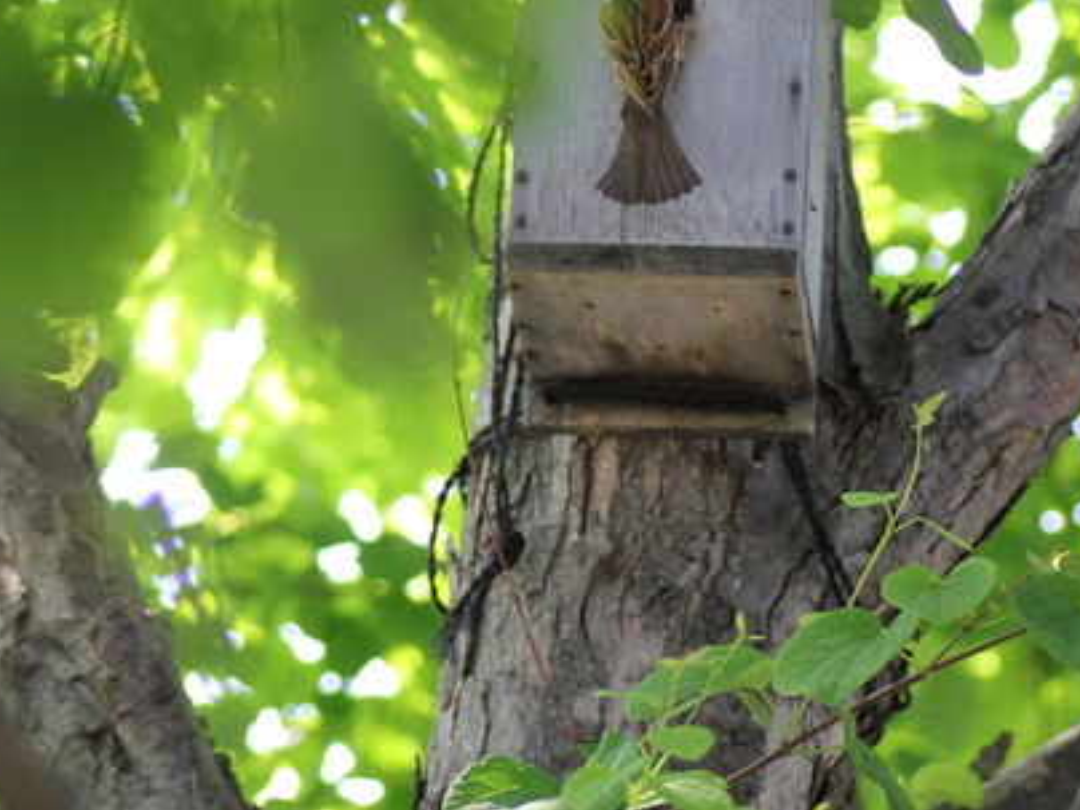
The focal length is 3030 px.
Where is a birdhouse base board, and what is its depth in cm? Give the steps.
Pixel: (666, 340)
Edge pixels: (517, 324), (814, 356)
Apparent span = √((814 - 517)² + (356 - 324)²) = 299 px
Physical span ≈ 15.8 cm
Distance = focal length · physical span / apparent span = 3030 · 15.8 / 299 = 160.1 cm
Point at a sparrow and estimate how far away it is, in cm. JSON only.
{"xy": [645, 73], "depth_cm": 153.6}
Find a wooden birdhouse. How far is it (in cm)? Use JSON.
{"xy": [725, 108], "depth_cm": 156.9}
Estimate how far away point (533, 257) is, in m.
1.571
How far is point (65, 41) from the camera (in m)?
0.944
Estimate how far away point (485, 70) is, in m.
1.008
